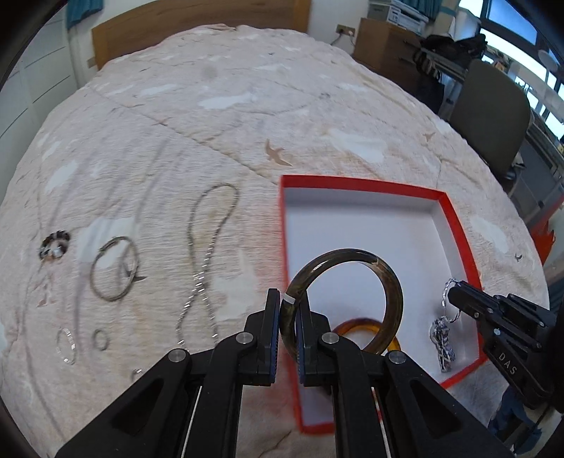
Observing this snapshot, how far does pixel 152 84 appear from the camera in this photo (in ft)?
1.418

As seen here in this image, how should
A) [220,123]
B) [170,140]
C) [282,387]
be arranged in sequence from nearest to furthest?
[282,387] → [170,140] → [220,123]

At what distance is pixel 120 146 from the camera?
0.262m

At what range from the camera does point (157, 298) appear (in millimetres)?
159

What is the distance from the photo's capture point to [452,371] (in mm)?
144

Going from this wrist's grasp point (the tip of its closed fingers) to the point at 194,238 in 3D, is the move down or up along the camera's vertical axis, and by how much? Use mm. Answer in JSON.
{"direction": "up", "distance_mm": 36}

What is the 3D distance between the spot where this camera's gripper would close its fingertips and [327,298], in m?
0.061

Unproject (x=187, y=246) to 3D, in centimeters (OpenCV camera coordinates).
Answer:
(-9.2, 0.6, 18.5)

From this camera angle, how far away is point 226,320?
0.158m

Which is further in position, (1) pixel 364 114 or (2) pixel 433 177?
(1) pixel 364 114

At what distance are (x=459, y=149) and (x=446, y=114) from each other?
139.8 cm

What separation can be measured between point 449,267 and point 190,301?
0.280 metres

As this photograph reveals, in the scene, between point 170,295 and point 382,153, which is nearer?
point 170,295

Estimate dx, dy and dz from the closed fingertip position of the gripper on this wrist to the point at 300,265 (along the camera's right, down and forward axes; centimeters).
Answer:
(1.2, -1.2, 6.0)

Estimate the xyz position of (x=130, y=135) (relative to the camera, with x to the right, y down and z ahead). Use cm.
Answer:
(-27.8, -18.7, 28.0)

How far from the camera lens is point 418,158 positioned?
0.992 feet

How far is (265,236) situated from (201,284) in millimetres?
72

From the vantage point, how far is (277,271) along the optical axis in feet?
0.598

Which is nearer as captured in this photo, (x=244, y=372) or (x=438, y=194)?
(x=244, y=372)

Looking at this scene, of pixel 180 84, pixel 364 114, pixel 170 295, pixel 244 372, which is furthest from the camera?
pixel 180 84

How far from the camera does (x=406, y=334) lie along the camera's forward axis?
6.60 inches

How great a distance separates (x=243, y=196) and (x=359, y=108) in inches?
13.80

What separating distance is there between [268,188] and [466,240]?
0.239 meters

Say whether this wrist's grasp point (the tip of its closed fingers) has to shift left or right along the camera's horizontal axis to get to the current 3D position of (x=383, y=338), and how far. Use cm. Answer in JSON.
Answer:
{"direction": "right", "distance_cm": 6.0}

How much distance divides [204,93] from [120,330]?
0.474 m

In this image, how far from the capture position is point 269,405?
0.126 metres

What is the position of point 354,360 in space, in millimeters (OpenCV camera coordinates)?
(23, 41, 64)
